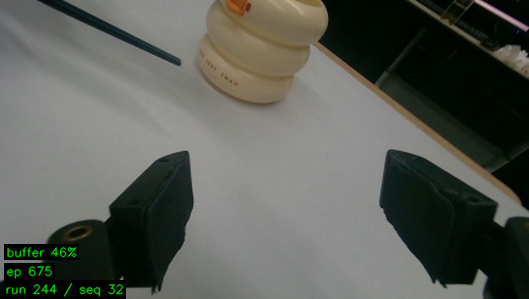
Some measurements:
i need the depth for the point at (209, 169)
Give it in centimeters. Around 19.4 centimeters.
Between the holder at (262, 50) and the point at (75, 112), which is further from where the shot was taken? The holder at (262, 50).
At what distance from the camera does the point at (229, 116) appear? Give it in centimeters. Around 24.4 centimeters.
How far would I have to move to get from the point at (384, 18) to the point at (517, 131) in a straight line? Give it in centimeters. Around 101.3 centimeters.
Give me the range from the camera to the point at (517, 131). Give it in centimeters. Around 142.3 centimeters.
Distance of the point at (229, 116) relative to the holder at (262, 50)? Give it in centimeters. Around 6.4 centimeters.
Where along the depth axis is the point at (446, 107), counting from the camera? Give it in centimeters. Around 160.5 centimeters.
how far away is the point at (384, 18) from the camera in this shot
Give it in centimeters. Around 178.9 centimeters.
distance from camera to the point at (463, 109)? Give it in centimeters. Around 155.6 centimeters.
